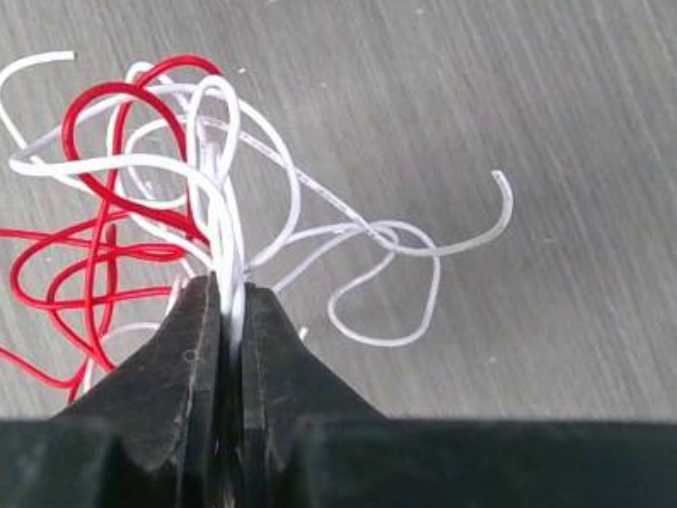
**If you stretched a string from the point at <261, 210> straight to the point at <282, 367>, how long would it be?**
225 millimetres

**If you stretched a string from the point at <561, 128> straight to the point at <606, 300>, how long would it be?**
70 millimetres

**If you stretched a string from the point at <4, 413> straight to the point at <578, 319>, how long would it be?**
261 millimetres

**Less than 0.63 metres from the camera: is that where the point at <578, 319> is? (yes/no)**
yes

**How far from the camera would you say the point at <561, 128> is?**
305 millimetres

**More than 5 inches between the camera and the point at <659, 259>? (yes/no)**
yes

